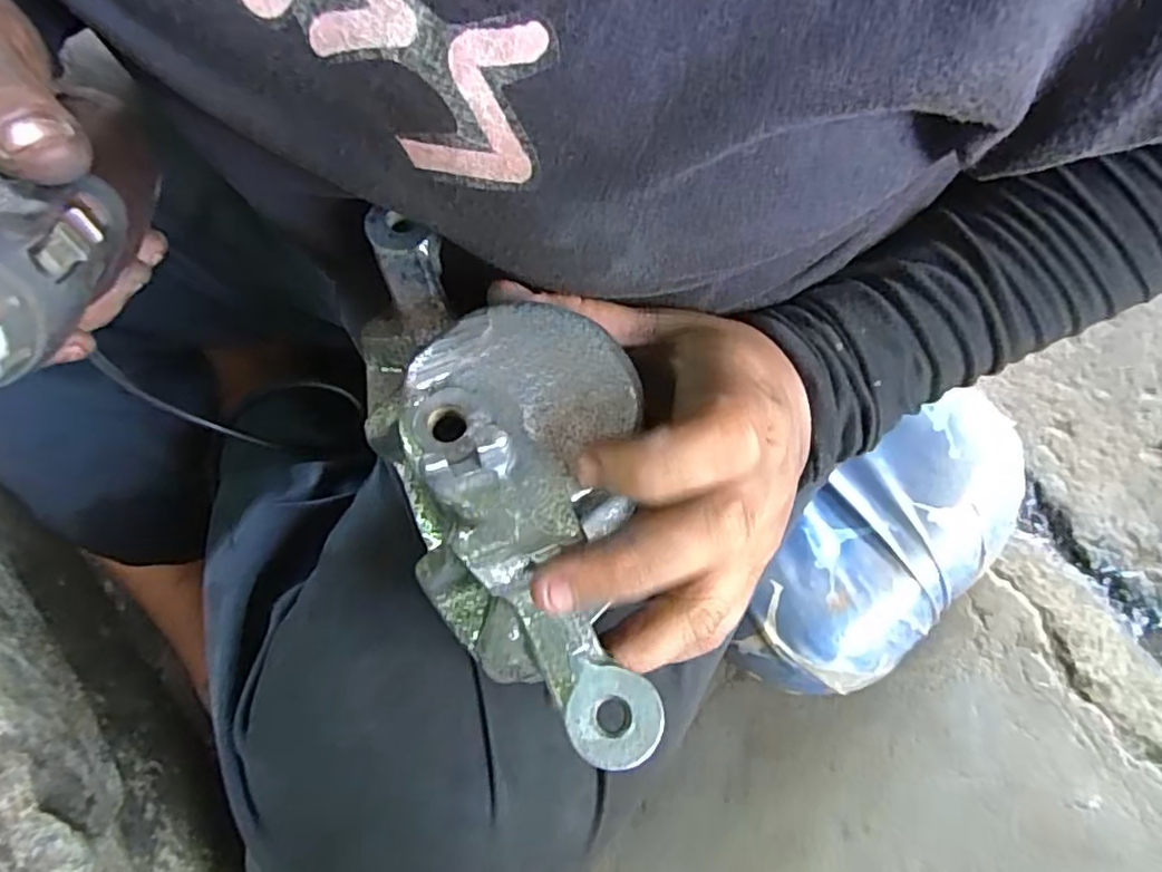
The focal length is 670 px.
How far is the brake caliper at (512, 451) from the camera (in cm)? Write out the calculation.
Edge pixels: (372, 210), (630, 770)
Actual size ≈ 17.4 cm
Apparent size = √((630 − 372)² + (770 − 210)²) = 617 px
Distance = focal length × actual size / apparent size = 670 × 17.4 / 617 = 18.9 cm
